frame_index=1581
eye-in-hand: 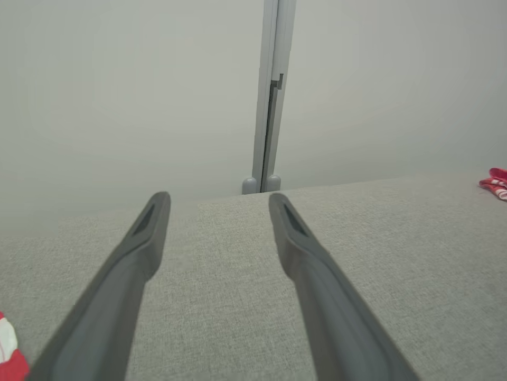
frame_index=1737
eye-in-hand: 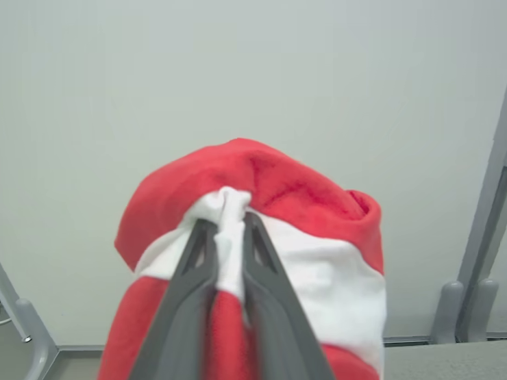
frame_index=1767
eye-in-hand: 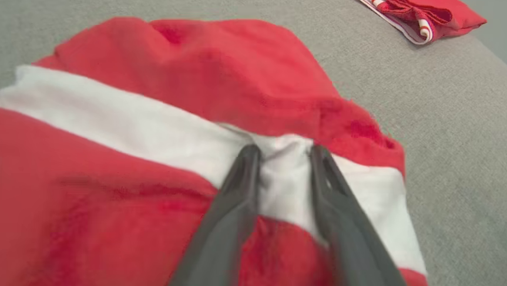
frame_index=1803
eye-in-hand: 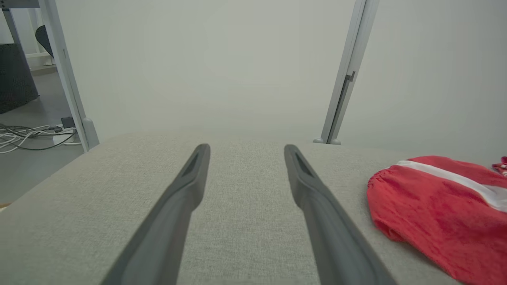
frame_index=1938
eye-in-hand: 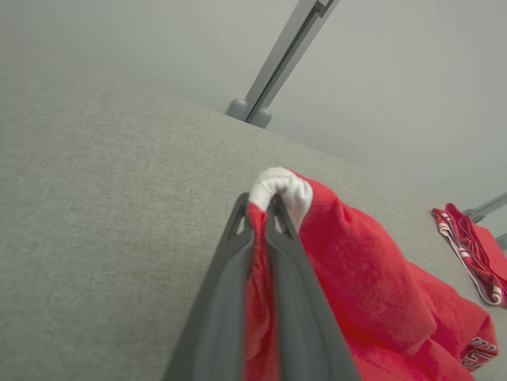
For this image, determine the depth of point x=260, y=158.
About 0.300m.
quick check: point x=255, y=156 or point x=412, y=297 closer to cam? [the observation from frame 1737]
Point x=255, y=156.
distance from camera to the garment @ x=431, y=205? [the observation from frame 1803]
About 0.218m.
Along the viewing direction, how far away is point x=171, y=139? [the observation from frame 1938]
About 0.253m.
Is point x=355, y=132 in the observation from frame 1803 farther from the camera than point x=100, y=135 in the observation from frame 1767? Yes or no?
Yes.
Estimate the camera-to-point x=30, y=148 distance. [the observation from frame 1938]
About 0.183m.
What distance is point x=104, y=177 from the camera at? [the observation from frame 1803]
About 0.309m.
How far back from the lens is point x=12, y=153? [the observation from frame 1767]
About 0.092m.
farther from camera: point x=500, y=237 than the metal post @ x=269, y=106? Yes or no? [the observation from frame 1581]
No.
